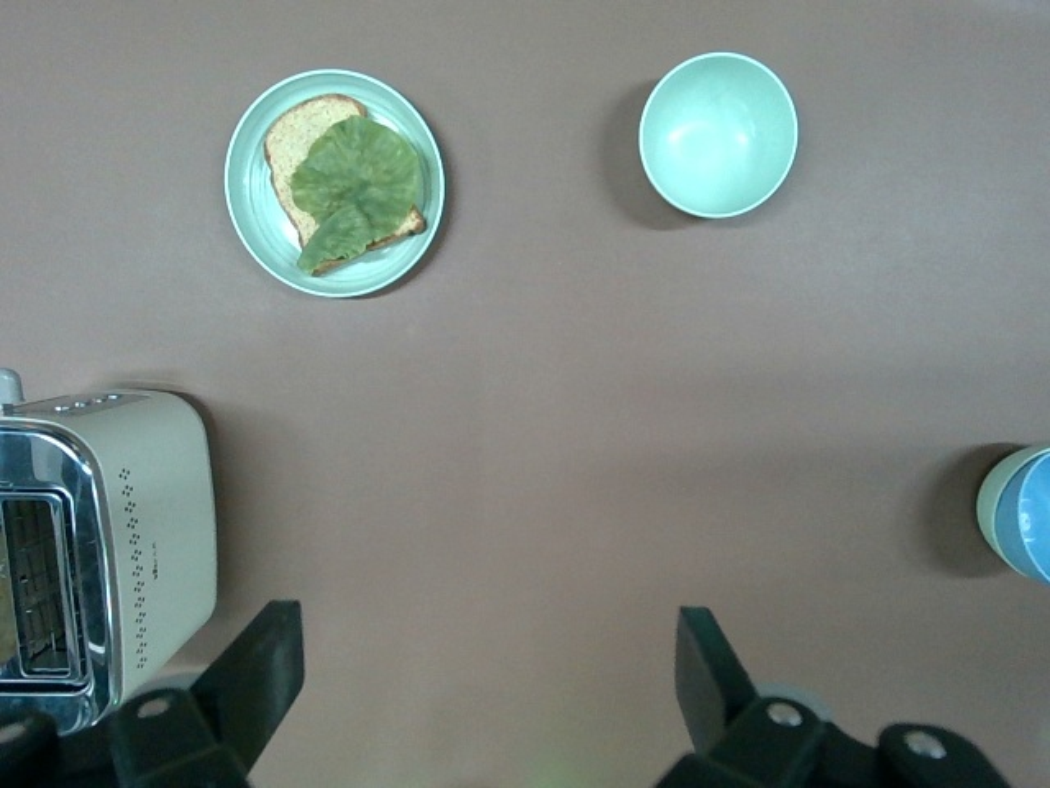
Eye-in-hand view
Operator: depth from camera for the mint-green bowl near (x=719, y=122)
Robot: 57.6 cm
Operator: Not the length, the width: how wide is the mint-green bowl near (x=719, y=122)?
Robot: 13.5 cm
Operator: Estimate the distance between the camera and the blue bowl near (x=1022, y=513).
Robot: 55.6 cm
